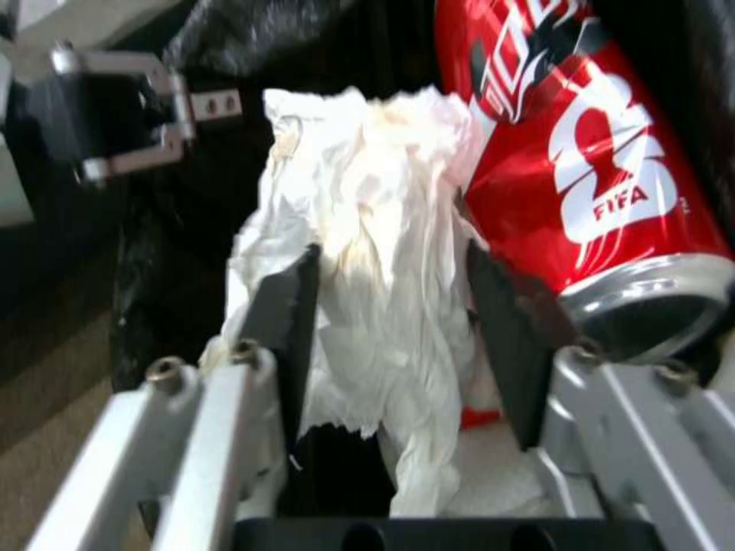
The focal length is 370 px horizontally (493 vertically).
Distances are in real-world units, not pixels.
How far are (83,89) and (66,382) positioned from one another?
0.712 meters

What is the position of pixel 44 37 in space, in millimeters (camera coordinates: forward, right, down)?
(362, -319, -174)

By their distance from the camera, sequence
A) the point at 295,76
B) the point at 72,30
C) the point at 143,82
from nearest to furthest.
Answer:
the point at 143,82 → the point at 295,76 → the point at 72,30

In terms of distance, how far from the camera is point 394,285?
11.5 centimetres

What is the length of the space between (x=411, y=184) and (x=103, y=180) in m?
0.130

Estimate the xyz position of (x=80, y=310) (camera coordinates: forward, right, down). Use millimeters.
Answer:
(715, -564, 52)

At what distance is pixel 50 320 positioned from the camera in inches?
28.27

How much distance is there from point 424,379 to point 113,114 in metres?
0.150

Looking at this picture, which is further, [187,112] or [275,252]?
[187,112]

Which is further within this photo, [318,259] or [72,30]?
[72,30]

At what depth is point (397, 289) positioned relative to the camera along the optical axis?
0.380 feet

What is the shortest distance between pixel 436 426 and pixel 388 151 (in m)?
0.069

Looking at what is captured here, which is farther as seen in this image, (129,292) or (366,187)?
(129,292)

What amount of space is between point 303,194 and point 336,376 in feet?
0.153

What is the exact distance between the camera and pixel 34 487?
599mm

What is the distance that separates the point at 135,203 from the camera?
0.196 meters

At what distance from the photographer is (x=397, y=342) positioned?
11.8 centimetres

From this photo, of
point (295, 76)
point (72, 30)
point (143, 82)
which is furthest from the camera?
point (72, 30)

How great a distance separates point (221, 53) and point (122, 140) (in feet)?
0.203

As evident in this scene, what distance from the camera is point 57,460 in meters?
0.612

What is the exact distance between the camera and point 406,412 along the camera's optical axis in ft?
0.400

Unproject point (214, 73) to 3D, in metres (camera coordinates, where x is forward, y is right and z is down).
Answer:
(0.195, -0.082, -0.080)

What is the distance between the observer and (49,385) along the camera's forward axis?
2.190 ft
